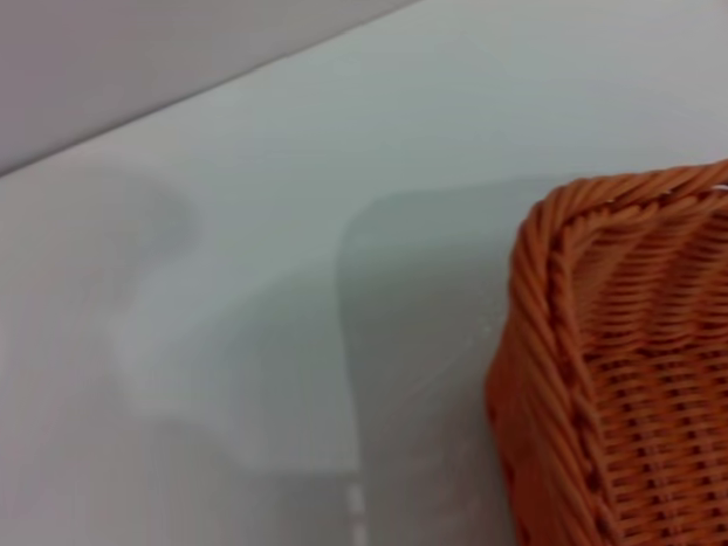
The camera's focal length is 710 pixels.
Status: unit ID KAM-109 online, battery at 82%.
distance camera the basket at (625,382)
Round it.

27 centimeters

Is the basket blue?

No, the basket is orange-brown.

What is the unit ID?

The unit ID is KAM-109.

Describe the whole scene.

An orange-brown woven basket with a braided rim sits at the right, only partly in view. The rest is a smooth, pale surface with soft grey shadows across it. A thin dark line crosses the upper left, with a plain pale area beyond it.

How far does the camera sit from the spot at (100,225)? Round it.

25 centimeters

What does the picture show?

It shows part of an orange-brown woven basket on a smooth, pale surface.

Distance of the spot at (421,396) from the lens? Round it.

26 centimeters

